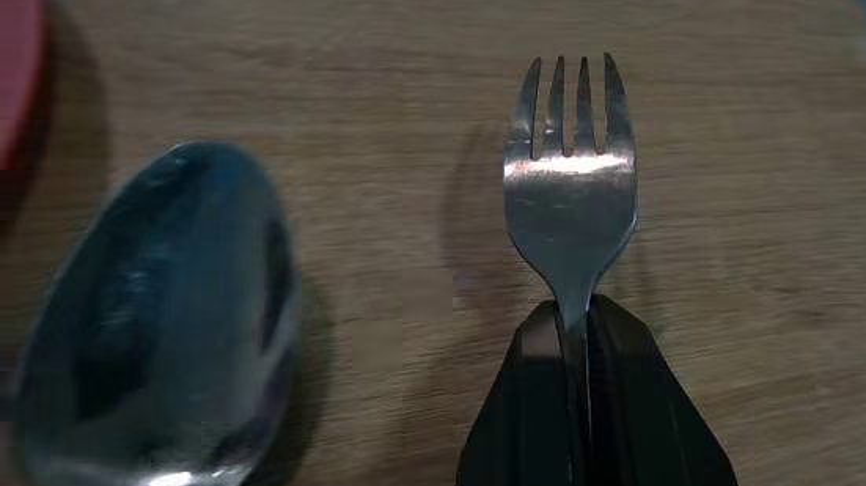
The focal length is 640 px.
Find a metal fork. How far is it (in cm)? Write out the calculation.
Pixel: (571, 202)
Edge pixels: (507, 217), (636, 211)
Span in the image = √((636 − 507)² + (217 − 211)²) = 129 px
Real span ≈ 2.3 cm
Depth = focal length × real span / span in the image = 640 × 2.3 / 129 = 11.4 cm
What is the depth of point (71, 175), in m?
0.13
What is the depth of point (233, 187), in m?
0.12
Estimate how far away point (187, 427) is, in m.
0.10
